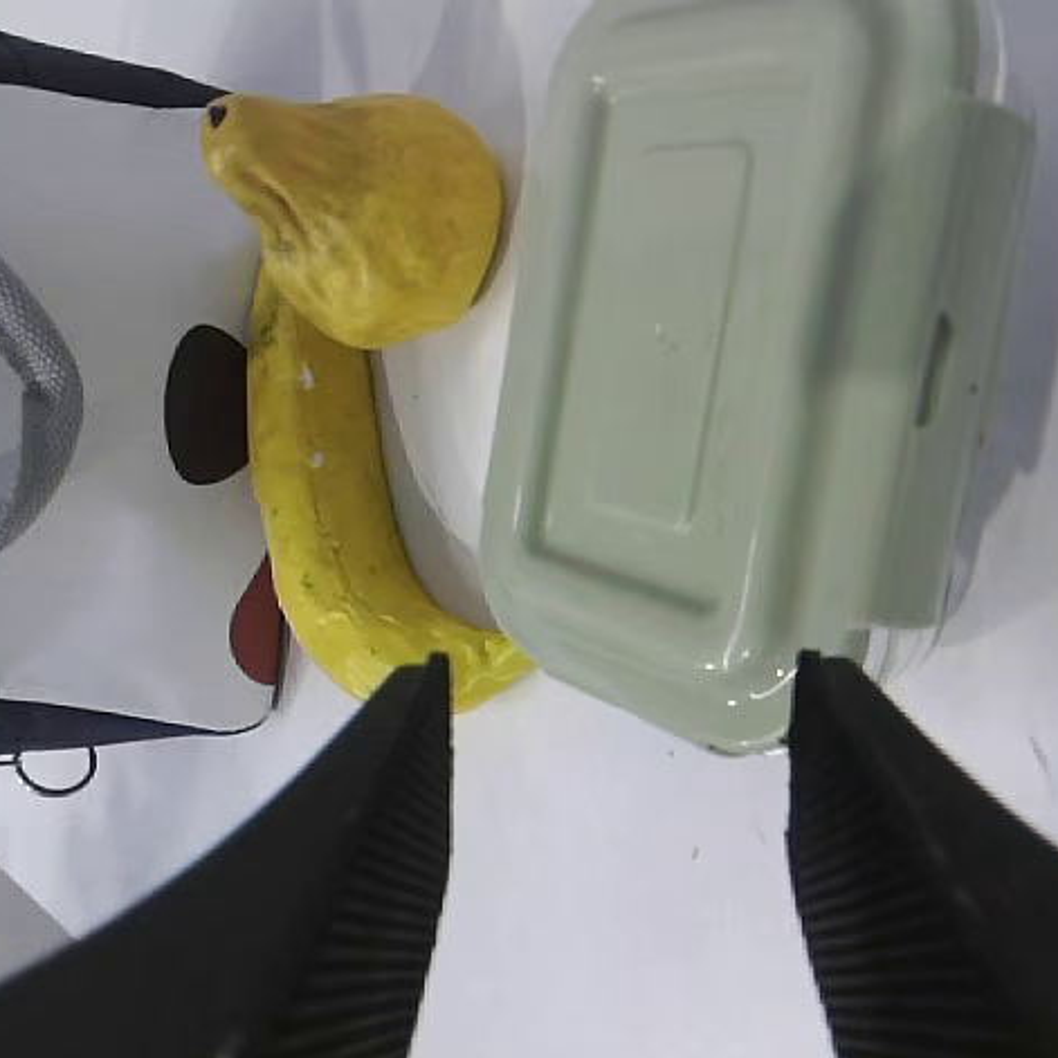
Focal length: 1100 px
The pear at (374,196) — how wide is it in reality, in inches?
2.7 in

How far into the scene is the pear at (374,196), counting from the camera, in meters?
0.299 m

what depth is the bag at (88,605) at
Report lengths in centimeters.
35.8 cm

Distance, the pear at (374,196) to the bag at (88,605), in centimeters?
16.7 cm

